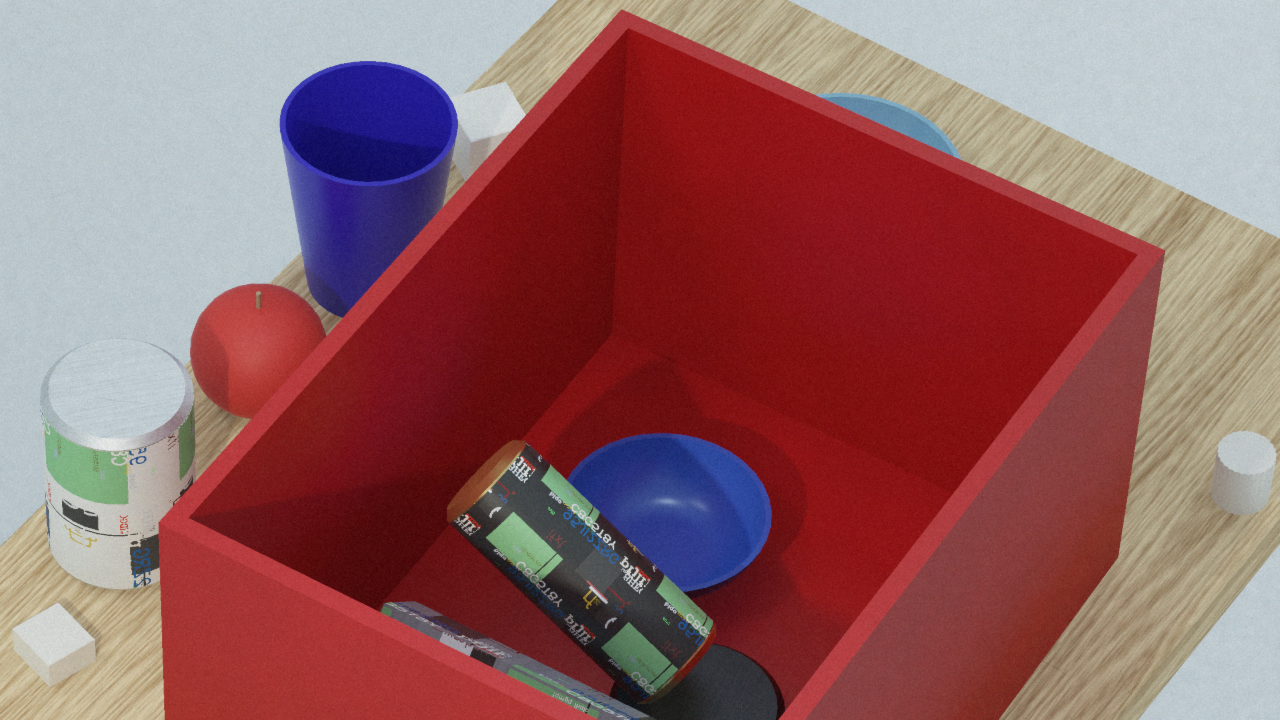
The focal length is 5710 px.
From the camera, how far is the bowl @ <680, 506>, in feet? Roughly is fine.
9 ft

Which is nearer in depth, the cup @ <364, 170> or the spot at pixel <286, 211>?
The cup @ <364, 170>

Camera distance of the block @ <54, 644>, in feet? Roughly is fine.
9 ft

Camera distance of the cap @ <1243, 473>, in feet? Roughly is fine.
9 ft

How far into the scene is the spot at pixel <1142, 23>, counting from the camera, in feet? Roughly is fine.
14 ft

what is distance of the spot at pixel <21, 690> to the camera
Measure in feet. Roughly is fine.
9 ft

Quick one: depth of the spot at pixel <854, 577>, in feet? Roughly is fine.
9 ft

